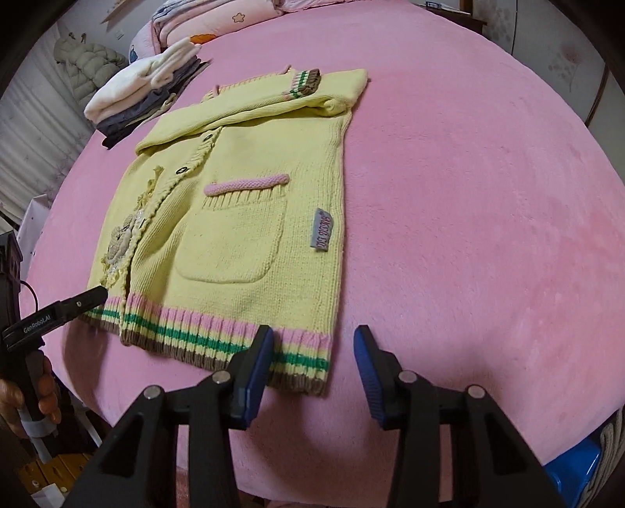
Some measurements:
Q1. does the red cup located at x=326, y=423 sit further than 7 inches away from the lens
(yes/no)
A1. not visible

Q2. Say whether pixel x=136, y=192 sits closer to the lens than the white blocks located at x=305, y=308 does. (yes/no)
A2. not found

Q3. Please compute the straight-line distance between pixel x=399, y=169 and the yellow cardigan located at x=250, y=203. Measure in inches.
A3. 4 inches

